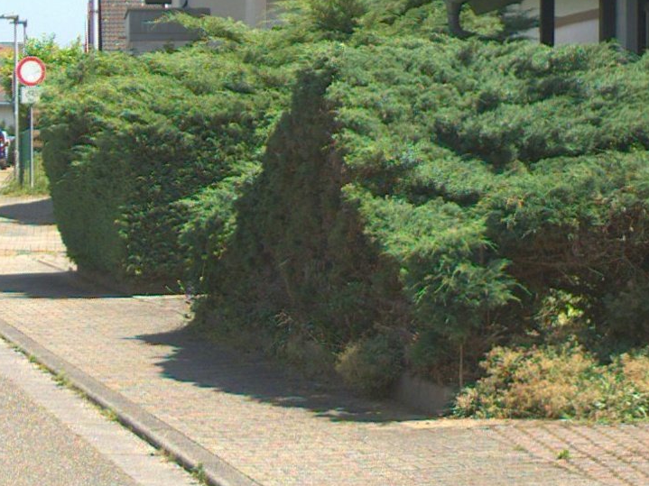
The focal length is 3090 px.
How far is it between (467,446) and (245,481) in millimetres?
1711

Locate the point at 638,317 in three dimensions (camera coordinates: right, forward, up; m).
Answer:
(1.60, 15.92, -0.38)

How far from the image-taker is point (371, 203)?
1705 centimetres

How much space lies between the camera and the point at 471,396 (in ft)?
51.8

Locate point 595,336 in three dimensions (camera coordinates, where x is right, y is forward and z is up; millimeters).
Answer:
(1380, 15954, -476)

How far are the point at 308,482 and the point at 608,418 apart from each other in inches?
101

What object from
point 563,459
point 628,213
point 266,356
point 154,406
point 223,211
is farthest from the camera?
point 223,211

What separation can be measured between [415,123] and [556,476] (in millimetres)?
4418

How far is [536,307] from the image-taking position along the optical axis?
682 inches

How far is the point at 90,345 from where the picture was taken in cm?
2160

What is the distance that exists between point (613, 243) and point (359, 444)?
5.78 feet

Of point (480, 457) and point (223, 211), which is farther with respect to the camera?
point (223, 211)

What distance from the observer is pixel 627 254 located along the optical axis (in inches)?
622

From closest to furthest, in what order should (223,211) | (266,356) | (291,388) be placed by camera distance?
(291,388), (266,356), (223,211)

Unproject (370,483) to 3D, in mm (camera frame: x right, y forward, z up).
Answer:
(199, 13474, -1039)

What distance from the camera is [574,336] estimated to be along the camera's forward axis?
16.0 m

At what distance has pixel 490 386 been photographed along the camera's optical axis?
15832mm

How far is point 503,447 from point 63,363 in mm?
6125

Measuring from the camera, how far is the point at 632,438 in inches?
586

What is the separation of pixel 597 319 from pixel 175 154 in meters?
9.43

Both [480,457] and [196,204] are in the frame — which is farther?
[196,204]

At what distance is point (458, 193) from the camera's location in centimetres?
1700

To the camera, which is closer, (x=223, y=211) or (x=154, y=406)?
(x=154, y=406)
